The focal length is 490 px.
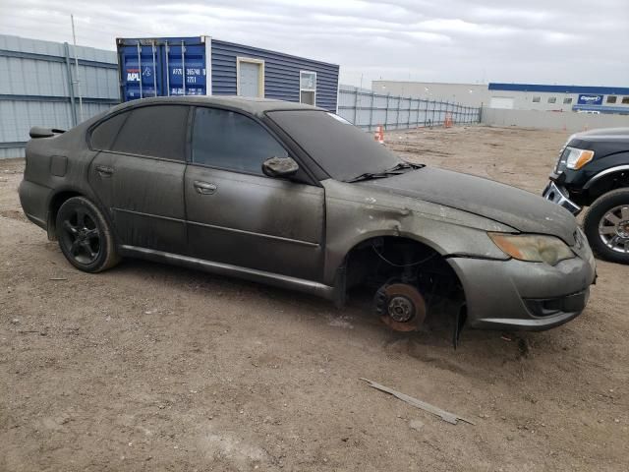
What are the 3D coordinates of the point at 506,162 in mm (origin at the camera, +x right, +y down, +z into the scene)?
(6296, -2399, 16047)

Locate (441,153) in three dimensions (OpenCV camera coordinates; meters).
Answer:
(4.70, -3.03, 18.09)

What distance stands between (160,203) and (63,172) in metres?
1.13

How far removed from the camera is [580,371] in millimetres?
3191

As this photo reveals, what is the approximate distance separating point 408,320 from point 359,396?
0.72 metres

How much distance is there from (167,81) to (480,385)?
11262 mm

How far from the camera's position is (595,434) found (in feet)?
8.49

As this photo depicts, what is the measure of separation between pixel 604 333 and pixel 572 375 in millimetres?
804

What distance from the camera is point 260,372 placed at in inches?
119

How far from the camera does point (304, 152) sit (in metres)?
3.48

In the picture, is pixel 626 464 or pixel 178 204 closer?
pixel 626 464

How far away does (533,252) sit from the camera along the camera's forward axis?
296 centimetres

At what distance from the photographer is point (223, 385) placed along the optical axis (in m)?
2.86

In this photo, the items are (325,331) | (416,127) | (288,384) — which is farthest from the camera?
(416,127)

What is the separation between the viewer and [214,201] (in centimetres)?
364

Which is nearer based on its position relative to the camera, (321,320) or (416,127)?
(321,320)

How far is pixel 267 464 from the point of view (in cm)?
226

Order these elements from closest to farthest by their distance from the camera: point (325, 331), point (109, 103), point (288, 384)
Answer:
1. point (288, 384)
2. point (325, 331)
3. point (109, 103)

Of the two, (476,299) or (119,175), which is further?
(119,175)

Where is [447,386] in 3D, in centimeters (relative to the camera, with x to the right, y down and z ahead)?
(81, 91, 297)

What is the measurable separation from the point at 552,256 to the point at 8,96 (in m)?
11.9

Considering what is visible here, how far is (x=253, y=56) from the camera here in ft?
45.1

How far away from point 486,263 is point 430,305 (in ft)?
2.71
